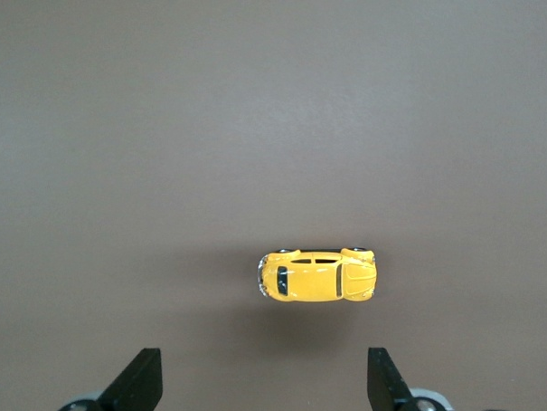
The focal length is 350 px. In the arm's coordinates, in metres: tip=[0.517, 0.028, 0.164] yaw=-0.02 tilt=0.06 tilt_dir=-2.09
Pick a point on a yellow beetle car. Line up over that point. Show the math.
Yellow beetle car: pixel (317, 275)
Going straight down, the gripper lands at: (280, 267)
Offset right in the image: about 0.033 m
Offset up in the image: about -0.006 m
Image right, in the arm's axes = (cos(yaw), sin(yaw)) = (cos(-0.02), sin(-0.02)) = (1.000, -0.020)
Image up, in the arm's axes = (-sin(yaw), cos(yaw)) = (0.020, 1.000)
Move = offset right * image right + offset up * image up = 0.033 * (1.000, -0.020) + (-0.006) * (0.020, 1.000) = (0.033, -0.007) m
Target = tip + move = (0.517, 0.028) + (0.033, -0.007) = (0.550, 0.021) m
Length of the move = sqrt(0.033^2 + (-0.007)^2) = 0.034 m
Already lined up (within 0.02 m)? 0.034 >= 0.02, so no
